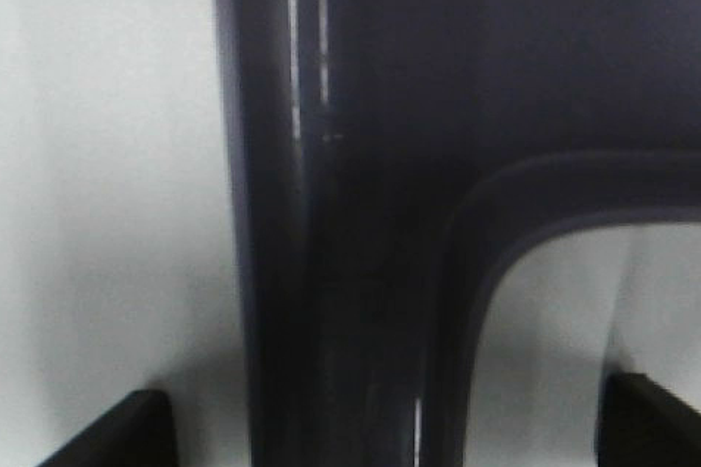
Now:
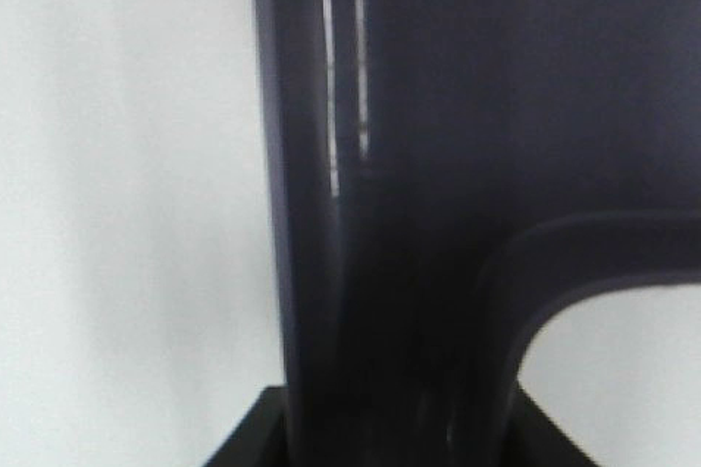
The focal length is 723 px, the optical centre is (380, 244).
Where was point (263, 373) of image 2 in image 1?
[144, 354]
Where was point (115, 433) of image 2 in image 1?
out of view
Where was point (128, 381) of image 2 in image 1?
out of view
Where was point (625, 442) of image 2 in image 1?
hidden
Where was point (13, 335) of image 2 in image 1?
out of view
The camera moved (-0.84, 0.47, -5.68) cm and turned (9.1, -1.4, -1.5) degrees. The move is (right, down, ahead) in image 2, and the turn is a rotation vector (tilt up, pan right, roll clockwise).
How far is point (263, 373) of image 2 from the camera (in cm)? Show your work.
Match in image 1: (144, 354)
Lens distortion: small
Corrected for the turn = (144, 354) rotated by (-9.1, 1.4, 1.5) degrees = (151, 468)
Disparity in x = 151 − 263 = -112 px
Pixels from centre = 151 − 380 = -229 px
Depth = (focal length × move right − pixels from centre × move ahead) / disparity = (723 × (-0.84) − (-229) × (-5.68)) / (-112) = (-607.32 − 1300.72) / (-112) = -1908.04 / (-112) = 17.0 cm
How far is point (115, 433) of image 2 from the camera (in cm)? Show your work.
Match in image 1: out of view, so can't triangulate
Estimated depth ≈ 17.6 cm
